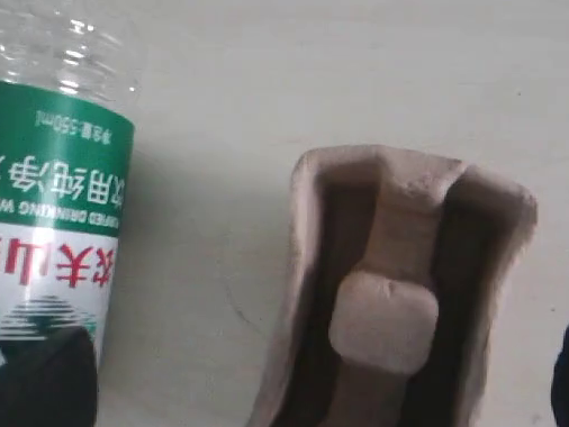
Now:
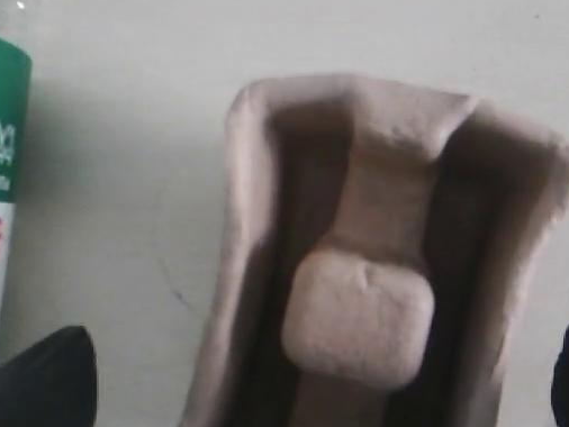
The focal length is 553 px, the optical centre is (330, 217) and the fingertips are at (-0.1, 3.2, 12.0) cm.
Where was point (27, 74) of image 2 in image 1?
[132, 140]
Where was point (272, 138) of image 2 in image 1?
[321, 190]
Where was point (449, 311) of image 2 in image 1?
[451, 321]
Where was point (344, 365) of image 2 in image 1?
[374, 355]
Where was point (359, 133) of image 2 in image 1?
[384, 186]
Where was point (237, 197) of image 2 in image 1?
[298, 231]
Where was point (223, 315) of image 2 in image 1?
[287, 317]
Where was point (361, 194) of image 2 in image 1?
[385, 231]
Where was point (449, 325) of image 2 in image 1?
[451, 331]
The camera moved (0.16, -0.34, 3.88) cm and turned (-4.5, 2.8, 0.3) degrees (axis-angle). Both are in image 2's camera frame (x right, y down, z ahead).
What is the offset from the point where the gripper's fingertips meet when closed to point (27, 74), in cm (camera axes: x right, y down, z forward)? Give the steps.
Match in image 1: (132, 140)
Lens distortion: small
With the camera's turn undone = (132, 140) rotated by (4.5, -2.8, -0.3) degrees = (97, 94)
Disparity in x = 97 - 27 = 70 px
Pixels from centre = 97 - 330 = -233 px
Depth = (focal length * move right - pixels from centre * move ahead) / disparity = (553 * 0.16 - (-233) * 3.88) / 70 = (88.48 - (-904.04)) / 70 = 992.52 / 70 = 14.2 cm
Right of the camera = (x - centre x) * depth / focal length = (27 - 330) * 14.2 / 553 = -7.8 cm
Down from the camera = (y - centre y) * depth / focal length = (74 - 217) * 14.2 / 553 = -3.7 cm
Offset = (right, down, depth) - fingertips = (-7.8, -3.7, 14.2) - (-0.1, 3.2, 12.0) = (-7.7, -6.9, 2.2) cm
Would the fingertips close on that exact spot? no
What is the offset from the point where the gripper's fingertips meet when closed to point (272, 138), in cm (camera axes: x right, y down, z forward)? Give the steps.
Match in image 1: (321, 190)
Lens distortion: small
With the camera's turn undone = (321, 190) rotated by (4.5, -2.8, -0.3) degrees = (293, 146)
Disparity in x = 293 - 272 = 21 px
Pixels from centre = 293 - 330 = -37 px
Depth = (focal length * move right - pixels from centre * move ahead) / disparity = (553 * 0.16 - (-37) * 3.88) / 21 = (88.48 - (-143.56)) / 21 = 232.04 / 21 = 11.0 cm
Right of the camera = (x - centre x) * depth / focal length = (272 - 330) * 11.0 / 553 = -1.2 cm
Down from the camera = (y - centre y) * depth / focal length = (138 - 217) * 11.0 / 553 = -1.6 cm
Offset = (right, down, depth) - fingertips = (-1.2, -1.6, 11.0) - (-0.1, 3.2, 12.0) = (-1.1, -4.8, -1.0) cm
Would the fingertips close on that exact spot? no
